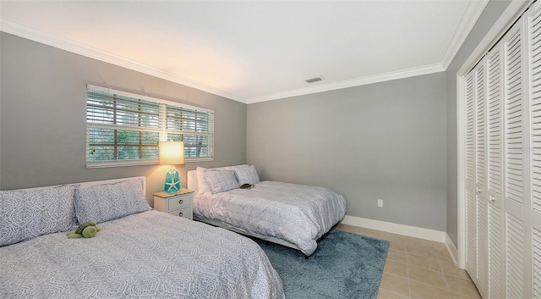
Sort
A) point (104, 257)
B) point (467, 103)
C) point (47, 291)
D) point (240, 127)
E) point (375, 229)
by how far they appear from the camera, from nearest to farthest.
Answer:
point (47, 291) → point (104, 257) → point (467, 103) → point (375, 229) → point (240, 127)

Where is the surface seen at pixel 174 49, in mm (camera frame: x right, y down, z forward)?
(-1122, -1167, 2451)

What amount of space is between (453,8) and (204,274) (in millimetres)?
2761

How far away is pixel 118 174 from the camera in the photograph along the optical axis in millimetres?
2680

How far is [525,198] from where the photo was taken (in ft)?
3.96

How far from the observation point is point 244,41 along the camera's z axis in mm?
2297

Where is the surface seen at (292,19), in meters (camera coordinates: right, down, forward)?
(0.20, -1.18, 1.89)

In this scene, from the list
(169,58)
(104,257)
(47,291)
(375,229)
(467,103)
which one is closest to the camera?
(47,291)

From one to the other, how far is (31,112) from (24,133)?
218 mm

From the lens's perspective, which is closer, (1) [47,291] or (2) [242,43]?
(1) [47,291]

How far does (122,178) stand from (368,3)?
3.27 metres

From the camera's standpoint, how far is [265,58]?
2691 mm

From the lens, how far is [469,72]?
6.95 ft

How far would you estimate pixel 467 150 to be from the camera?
216cm

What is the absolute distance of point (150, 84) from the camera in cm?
302

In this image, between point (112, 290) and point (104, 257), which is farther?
point (104, 257)

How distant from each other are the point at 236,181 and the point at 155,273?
8.10 ft

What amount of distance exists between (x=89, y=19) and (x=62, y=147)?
135 centimetres

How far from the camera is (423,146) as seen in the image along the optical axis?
9.96ft

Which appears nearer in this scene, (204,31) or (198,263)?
(198,263)

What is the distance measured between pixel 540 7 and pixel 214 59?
2.73m

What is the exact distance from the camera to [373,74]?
3.25 m

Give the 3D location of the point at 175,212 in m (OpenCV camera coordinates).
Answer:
(-1.31, 0.86, 2.89)
